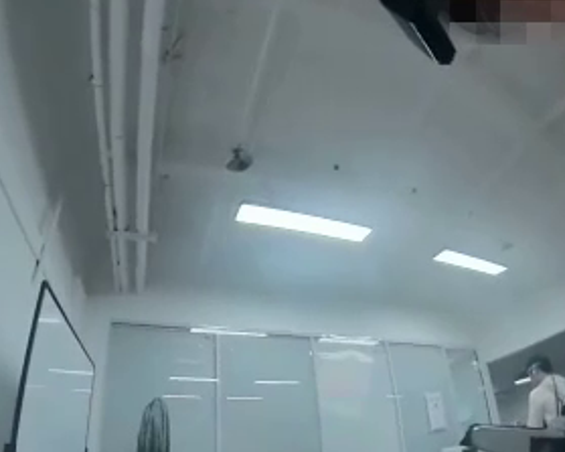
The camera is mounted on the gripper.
[request] Which is nearer to us in this shot, the surface at (357, 175) or the surface at (110, 418)? Reply in plain English.
[reply] The nearer one is the surface at (110, 418).
[request] Estimate the real-world distance between the surface at (110, 418) and the surface at (292, 98). (Unit: metres) Reply in plain English.
[reply] It's about 3.37 m.
[request] Is the surface at (292, 98) further back in the scene than the surface at (383, 254)?
[reply] no
[request] Is the surface at (215, 173) or the surface at (272, 408) the nearer one? Reply in plain English.
[reply] It looks like the surface at (272, 408) is nearer.
